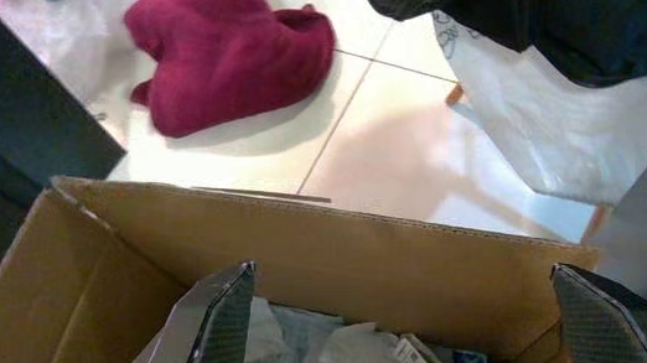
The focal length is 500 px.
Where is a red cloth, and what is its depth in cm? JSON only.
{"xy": [227, 45], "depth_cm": 85.9}
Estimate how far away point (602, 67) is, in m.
0.414
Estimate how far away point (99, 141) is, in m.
0.879
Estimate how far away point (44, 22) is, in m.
0.882
